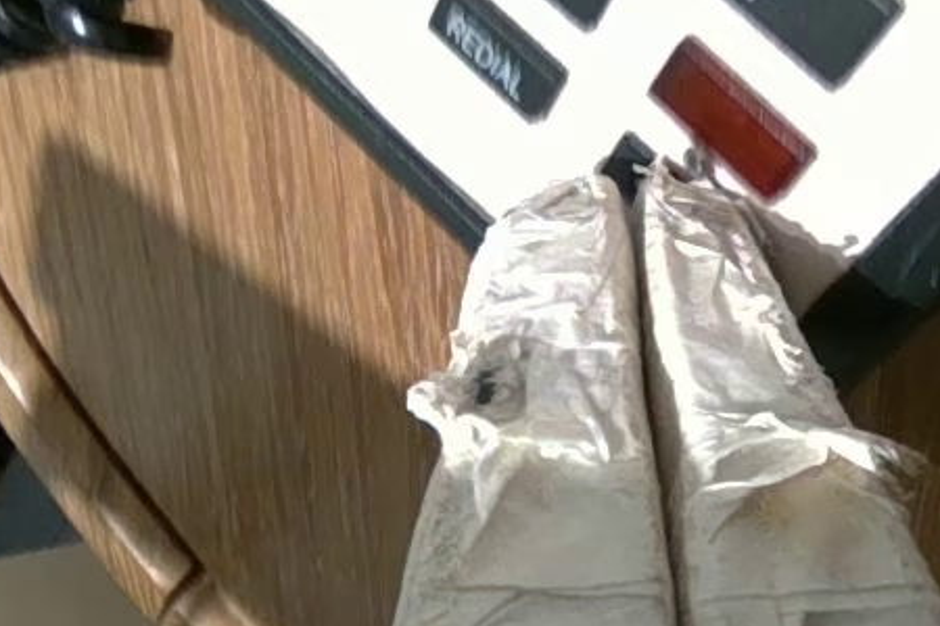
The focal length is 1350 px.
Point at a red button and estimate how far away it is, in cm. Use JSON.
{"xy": [698, 90], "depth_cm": 11.1}
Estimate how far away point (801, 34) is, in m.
0.10
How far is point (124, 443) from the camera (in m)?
0.25
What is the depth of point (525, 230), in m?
0.12
